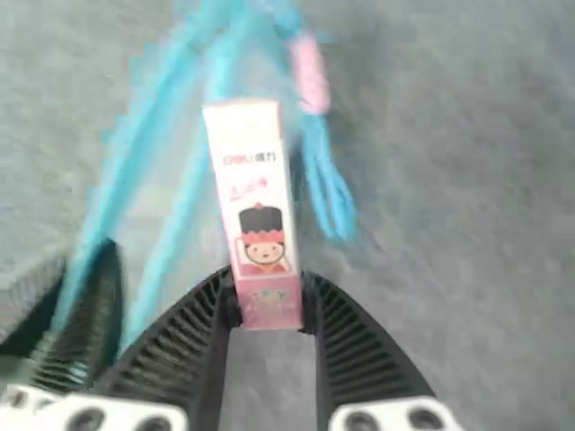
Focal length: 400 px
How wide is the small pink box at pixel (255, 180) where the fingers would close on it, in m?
0.020 m
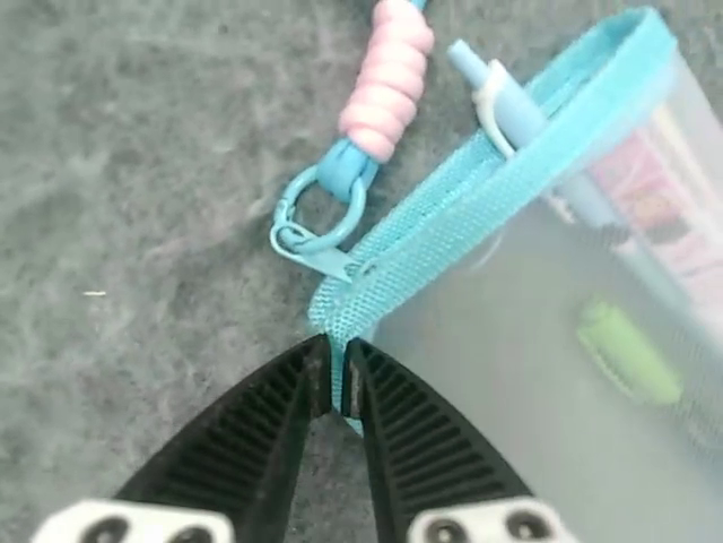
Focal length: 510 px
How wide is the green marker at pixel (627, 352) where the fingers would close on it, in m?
0.017 m
